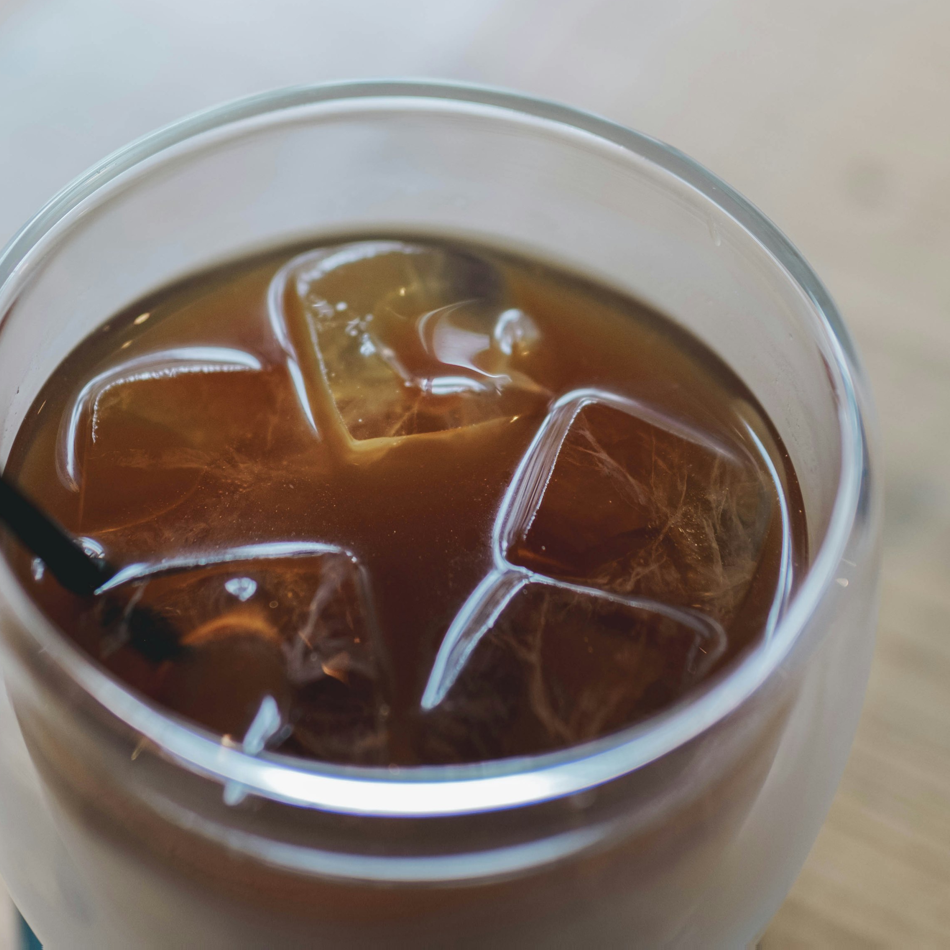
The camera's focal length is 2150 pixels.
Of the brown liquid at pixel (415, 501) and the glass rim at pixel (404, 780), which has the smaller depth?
the glass rim
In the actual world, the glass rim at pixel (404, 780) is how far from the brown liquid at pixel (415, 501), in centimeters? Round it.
approx. 5 centimeters
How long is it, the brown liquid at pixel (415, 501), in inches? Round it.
approx. 3 inches
